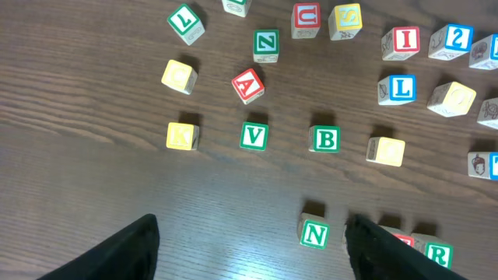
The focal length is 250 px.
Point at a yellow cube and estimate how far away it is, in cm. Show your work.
Position in the image: (386, 148)
Edge pixels: (383, 163), (387, 138)
Size in the image = √((387 - 383)² + (163 - 138)²) = 25 px
True size ≈ 2.9 cm
Depth = focal length · true size / size in the image = 250 · 2.9 / 25 = 29.0 cm
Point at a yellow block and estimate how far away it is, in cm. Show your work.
Position in the image: (180, 131)
Edge pixels: (167, 135), (193, 137)
Size in the image = √((193 - 167)² + (137 - 135)²) = 26 px
True size ≈ 3.0 cm
Depth = focal length · true size / size in the image = 250 · 3.0 / 26 = 28.8 cm
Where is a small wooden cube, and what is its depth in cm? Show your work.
Position in the image: (400, 42)
Edge pixels: (400, 27), (400, 60)
Size in the image = 60 - 27 = 33 px
True size ≈ 3.8 cm
Depth = focal length · true size / size in the image = 250 · 3.8 / 33 = 28.8 cm
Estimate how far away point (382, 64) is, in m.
0.32
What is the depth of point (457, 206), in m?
0.31
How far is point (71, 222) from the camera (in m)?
0.33
